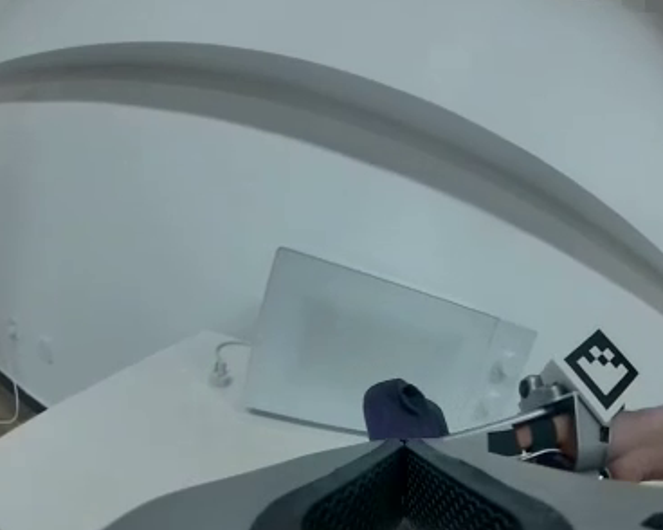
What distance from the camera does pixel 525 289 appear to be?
76.5cm

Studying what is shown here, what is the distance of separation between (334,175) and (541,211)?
28.05 inches

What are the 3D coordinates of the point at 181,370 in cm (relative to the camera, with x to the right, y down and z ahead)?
(-28.3, 18.1, 46.8)

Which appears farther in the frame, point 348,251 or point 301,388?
point 348,251

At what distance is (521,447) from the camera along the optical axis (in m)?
0.136

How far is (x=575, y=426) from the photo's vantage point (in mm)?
118

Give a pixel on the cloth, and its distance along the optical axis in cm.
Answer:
(402, 408), 19.5 cm

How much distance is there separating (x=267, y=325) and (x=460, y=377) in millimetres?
312

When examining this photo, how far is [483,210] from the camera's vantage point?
785mm

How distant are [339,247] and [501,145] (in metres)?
0.560

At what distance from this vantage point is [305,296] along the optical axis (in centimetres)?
37.9

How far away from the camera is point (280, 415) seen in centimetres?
40.8

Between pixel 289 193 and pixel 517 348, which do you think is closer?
pixel 517 348

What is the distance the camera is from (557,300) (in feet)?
2.466

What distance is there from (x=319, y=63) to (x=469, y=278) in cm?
75.5

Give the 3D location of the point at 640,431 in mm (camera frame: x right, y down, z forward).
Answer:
(228, 122, 95)

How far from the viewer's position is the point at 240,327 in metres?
0.835

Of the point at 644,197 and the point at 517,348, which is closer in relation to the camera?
the point at 517,348
